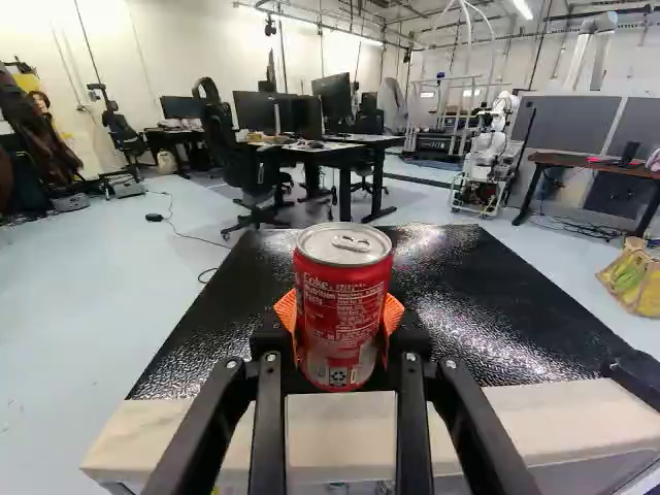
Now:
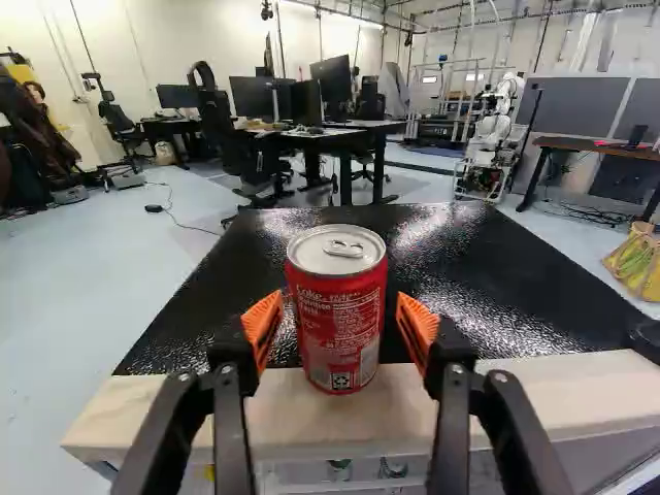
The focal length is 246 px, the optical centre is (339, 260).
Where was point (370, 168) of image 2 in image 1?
[369, 180]
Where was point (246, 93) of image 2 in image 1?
[249, 106]
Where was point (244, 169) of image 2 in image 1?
[246, 180]
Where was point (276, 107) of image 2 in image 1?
[278, 121]
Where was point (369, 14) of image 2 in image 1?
[369, 32]
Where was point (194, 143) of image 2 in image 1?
[195, 153]
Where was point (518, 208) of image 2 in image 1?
[514, 222]
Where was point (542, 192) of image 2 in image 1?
[538, 206]
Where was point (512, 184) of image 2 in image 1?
[507, 198]
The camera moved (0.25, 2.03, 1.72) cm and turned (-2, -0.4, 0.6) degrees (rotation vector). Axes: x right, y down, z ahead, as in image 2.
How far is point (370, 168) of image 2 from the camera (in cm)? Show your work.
In image 1: (369, 180)
Lens distortion: small
With the camera's turn undone = (369, 180) rotated by (2, 0.4, -0.6) degrees = (370, 170)
Shift in y = 170 - 168 = 2 px, too small to triangulate
Estimated depth ≈ 372.7 cm
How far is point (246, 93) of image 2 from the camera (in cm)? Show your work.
In image 1: (249, 106)
Lens distortion: small
With the camera's turn undone = (249, 106) rotated by (2, 0.4, -0.6) degrees = (247, 95)
Shift in y = 95 - 93 = 2 px, too small to triangulate
Estimated depth ≈ 235.0 cm
